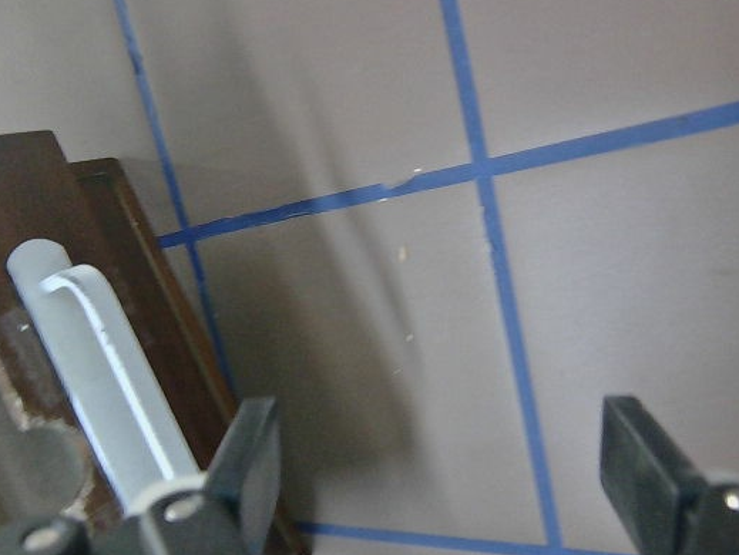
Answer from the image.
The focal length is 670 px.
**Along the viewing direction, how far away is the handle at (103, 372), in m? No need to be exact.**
Looks like 0.32 m.

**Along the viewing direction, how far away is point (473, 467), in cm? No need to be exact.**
Its depth is about 41 cm.

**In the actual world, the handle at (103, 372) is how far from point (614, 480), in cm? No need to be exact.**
Close to 25 cm.

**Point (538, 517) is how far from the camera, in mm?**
Point (538, 517) sits about 400 mm away.

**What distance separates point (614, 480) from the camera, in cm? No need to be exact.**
Around 15 cm.

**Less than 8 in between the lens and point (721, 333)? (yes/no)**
No.

